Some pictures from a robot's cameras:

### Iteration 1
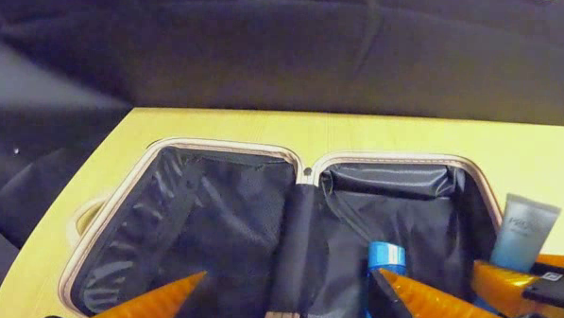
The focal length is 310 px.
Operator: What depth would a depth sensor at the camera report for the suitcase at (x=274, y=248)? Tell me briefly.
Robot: Close to 314 millimetres.
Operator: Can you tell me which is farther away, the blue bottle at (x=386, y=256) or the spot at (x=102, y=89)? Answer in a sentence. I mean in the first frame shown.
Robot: The spot at (x=102, y=89) lies farther out.
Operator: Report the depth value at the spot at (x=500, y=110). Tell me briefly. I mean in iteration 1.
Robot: About 453 millimetres.

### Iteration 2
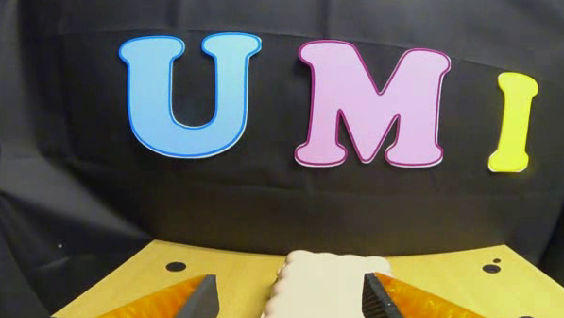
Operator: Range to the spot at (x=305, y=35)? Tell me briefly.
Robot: 628 millimetres or so.
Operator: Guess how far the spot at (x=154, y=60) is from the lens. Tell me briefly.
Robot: 613 millimetres.
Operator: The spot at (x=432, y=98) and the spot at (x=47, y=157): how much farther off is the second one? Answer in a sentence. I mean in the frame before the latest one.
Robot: The spot at (x=47, y=157) is 120 millimetres farther back.
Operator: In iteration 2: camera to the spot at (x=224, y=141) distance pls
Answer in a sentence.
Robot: The camera is 663 millimetres from the spot at (x=224, y=141).
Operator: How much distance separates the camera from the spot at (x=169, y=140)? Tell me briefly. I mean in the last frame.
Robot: Roughly 656 millimetres from the viewpoint.
